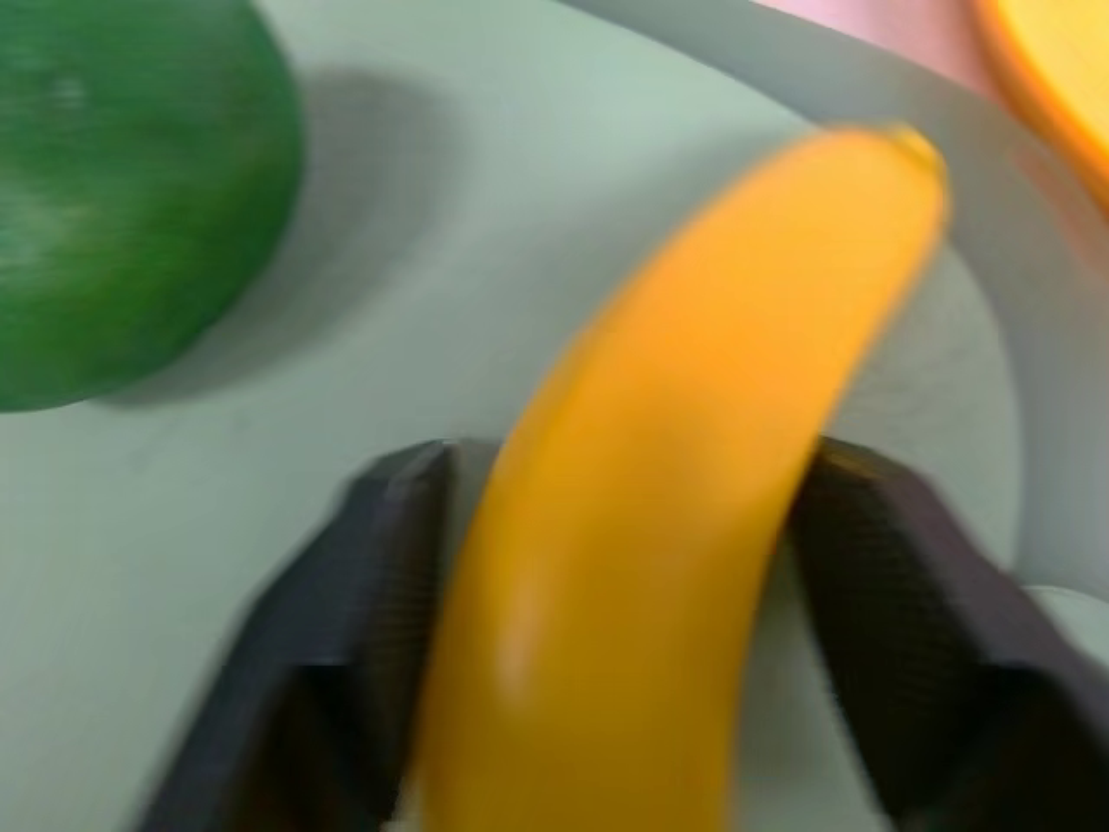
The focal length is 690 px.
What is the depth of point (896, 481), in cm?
7.8
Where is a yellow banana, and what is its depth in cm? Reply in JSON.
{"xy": [583, 685], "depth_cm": 6.8}
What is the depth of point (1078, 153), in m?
0.12
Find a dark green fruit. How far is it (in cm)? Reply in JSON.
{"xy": [151, 143], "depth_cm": 8.0}
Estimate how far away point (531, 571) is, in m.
0.07
